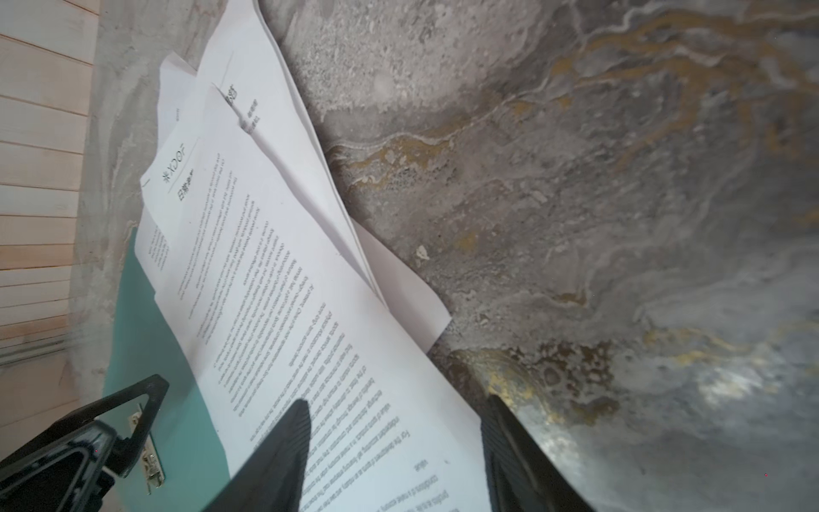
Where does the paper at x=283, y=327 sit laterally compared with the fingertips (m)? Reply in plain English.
The left-right offset of the paper at x=283, y=327 with respect to the end effector is 0.066 meters to the left.
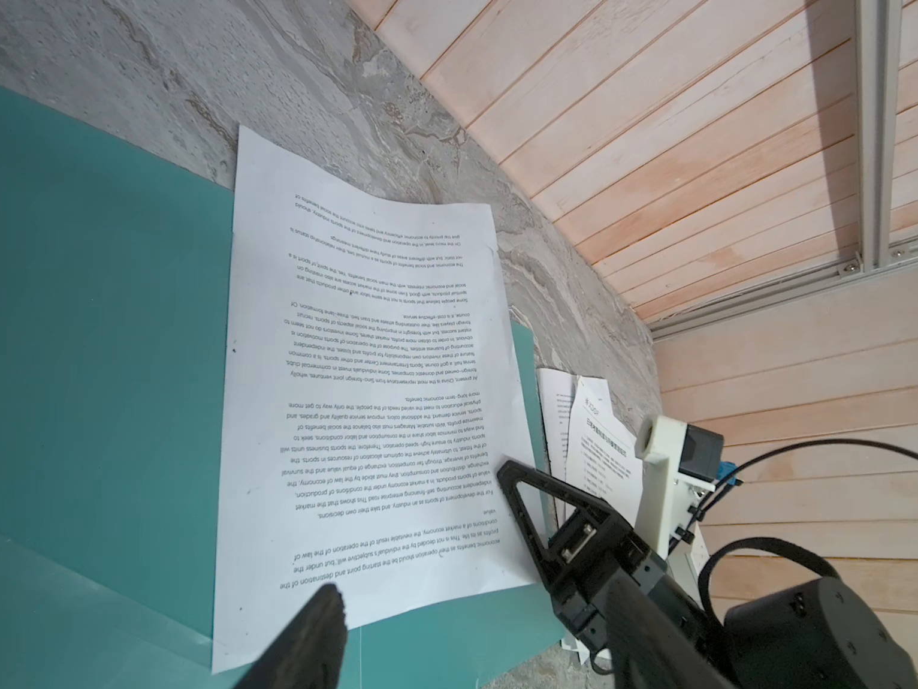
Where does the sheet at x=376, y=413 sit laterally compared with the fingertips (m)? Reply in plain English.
The left-right offset of the sheet at x=376, y=413 with respect to the end effector is 0.069 meters to the left.
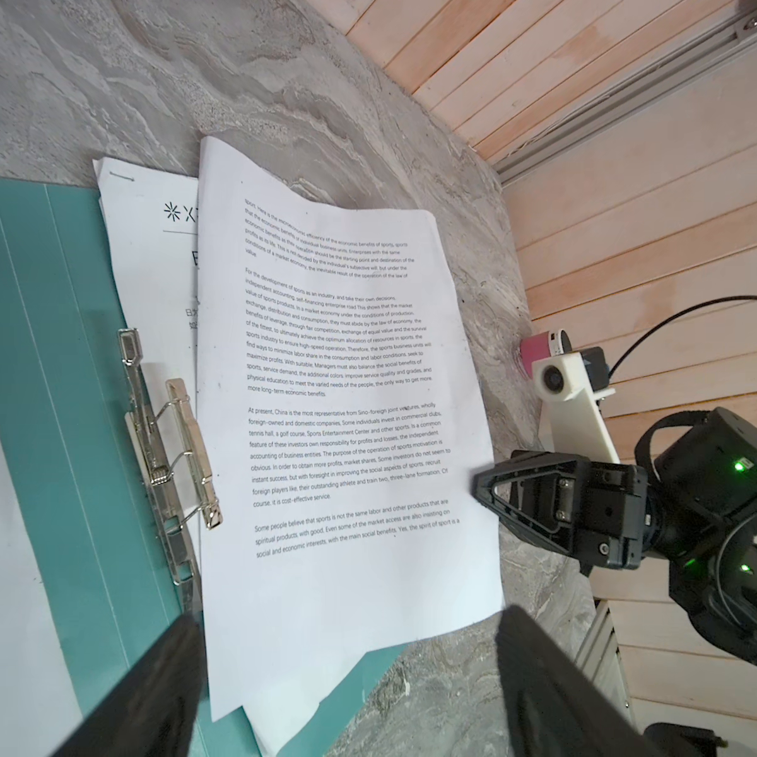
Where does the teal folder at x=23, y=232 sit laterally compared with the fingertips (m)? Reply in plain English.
The left-right offset of the teal folder at x=23, y=232 with respect to the end effector is 0.142 meters to the left.
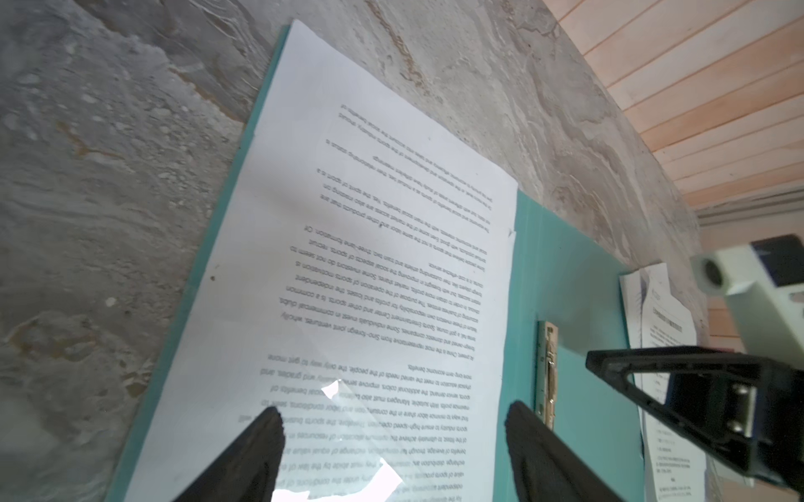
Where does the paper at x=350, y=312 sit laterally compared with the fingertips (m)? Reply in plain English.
The left-right offset of the paper at x=350, y=312 with respect to the end effector is 0.023 meters to the left.
